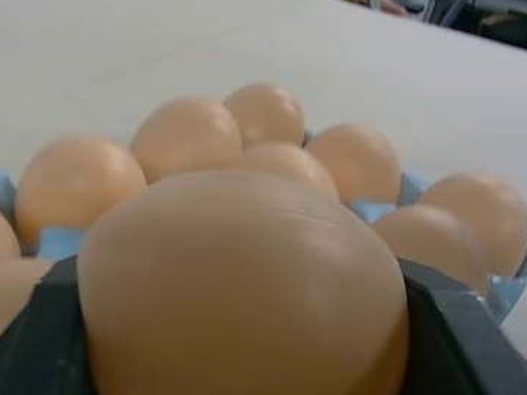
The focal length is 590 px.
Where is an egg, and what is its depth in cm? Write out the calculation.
Location: (245, 311)
Edges: (83, 314), (407, 314)
Size in pixels = 407 − 83 = 324 px
Actual size ≈ 4.3 cm
Distance from the camera = focal length × actual size / size in pixels = 590 × 4.3 / 324 = 7.8 cm
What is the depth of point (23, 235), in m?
0.179
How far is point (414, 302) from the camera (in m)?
0.079
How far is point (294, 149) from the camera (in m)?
0.218
